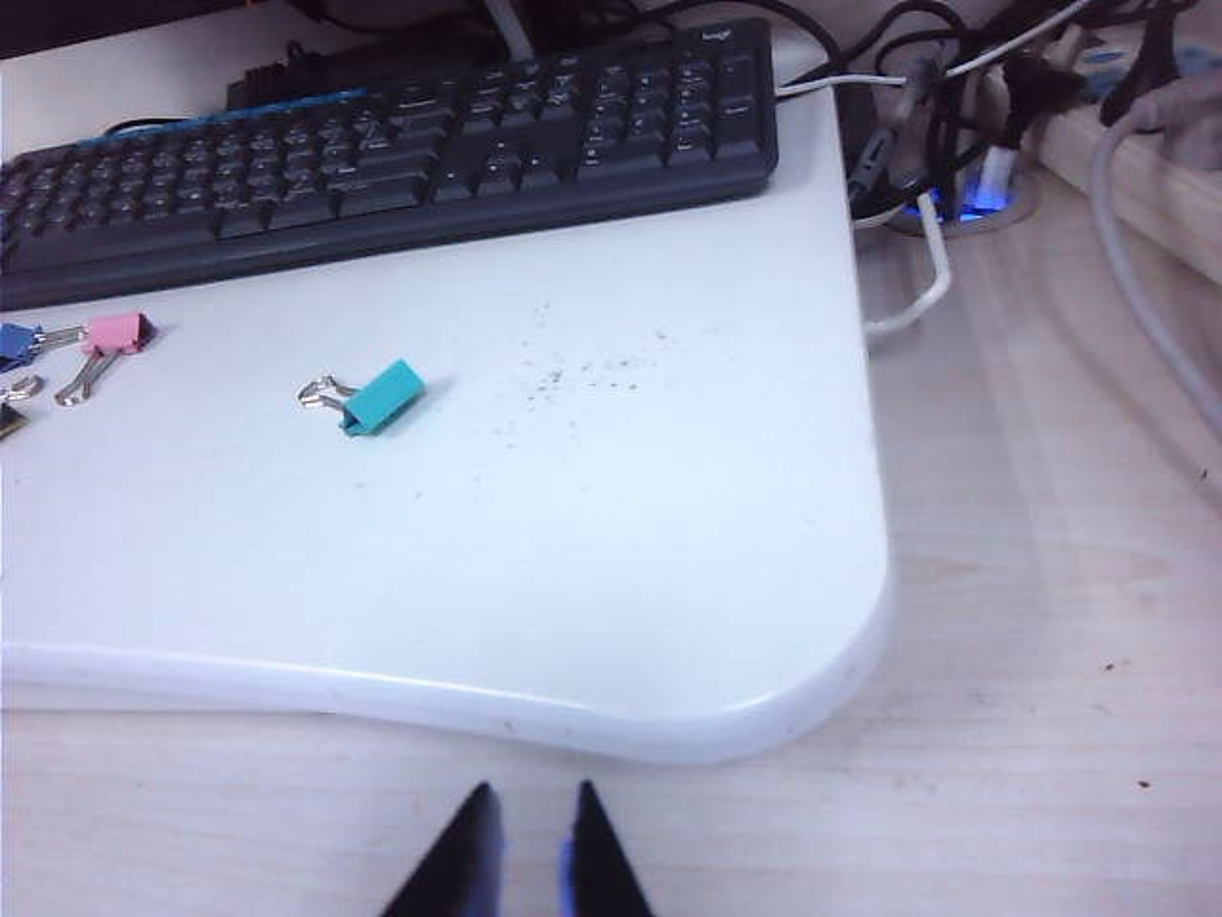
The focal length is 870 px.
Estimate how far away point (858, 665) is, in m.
0.187
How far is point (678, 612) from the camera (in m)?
0.201
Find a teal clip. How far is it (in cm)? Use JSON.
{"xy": [371, 405], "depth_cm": 27.5}
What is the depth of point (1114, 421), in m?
0.300
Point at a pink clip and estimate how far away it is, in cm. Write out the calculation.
Pixel: (125, 333)
Opposite edges: (86, 335), (154, 331)
Size in the image = sqrt((154 - 86)^2 + (335 - 331)^2) = 68 px
Physical size ≈ 2.7 cm
Depth = focal length * physical size / size in the image = 870 * 2.7 / 68 = 34.5 cm
